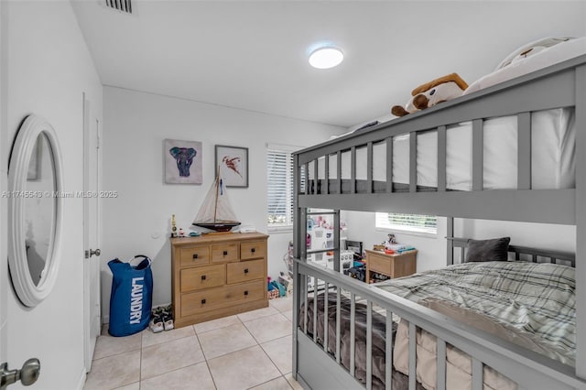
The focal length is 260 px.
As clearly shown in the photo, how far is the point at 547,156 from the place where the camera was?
72 centimetres

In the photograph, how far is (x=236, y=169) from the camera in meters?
3.54

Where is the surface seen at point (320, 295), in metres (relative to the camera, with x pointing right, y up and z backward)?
(0.22, -0.80, -2.06)

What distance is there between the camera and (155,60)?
2.33 metres

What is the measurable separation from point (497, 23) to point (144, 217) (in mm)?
3699

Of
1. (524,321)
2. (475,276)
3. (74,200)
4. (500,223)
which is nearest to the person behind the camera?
(524,321)

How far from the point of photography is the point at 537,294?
175 cm

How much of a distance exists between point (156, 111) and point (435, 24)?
9.60 ft

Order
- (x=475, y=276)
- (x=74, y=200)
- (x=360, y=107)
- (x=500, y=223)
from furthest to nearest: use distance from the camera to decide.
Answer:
(x=360, y=107) > (x=500, y=223) > (x=475, y=276) > (x=74, y=200)

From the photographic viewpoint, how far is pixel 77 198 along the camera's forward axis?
1.77 metres

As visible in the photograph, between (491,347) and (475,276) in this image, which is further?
(475,276)

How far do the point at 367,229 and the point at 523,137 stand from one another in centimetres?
360

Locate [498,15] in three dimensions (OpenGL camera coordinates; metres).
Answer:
(1.39, 1.22, -1.74)

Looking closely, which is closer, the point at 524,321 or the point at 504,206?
the point at 504,206

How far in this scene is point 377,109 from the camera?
3607mm

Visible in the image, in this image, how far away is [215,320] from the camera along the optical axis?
285 cm

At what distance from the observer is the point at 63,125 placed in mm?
1492

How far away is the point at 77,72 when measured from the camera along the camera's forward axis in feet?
5.86

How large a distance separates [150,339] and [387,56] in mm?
3400

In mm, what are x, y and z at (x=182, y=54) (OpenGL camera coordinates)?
(-948, 1208, -2213)

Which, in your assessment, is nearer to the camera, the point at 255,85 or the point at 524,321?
the point at 524,321

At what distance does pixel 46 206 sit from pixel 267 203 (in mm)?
2756

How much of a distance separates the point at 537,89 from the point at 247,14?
1.70 metres
